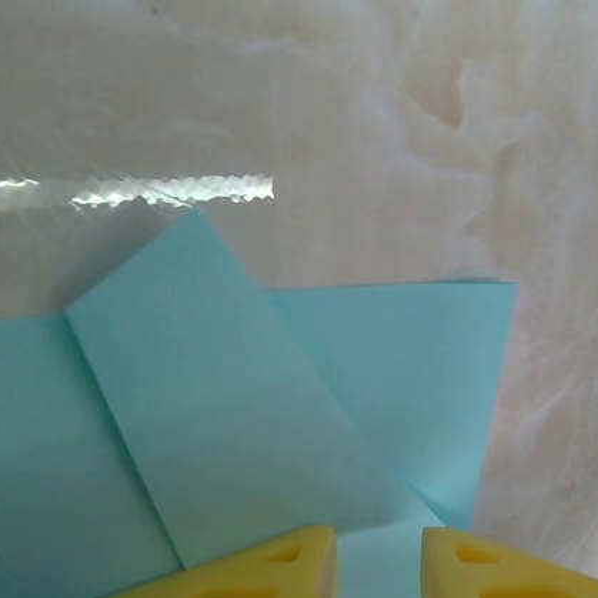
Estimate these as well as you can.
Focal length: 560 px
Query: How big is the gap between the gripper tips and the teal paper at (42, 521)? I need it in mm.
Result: About 52 millimeters straight-line.
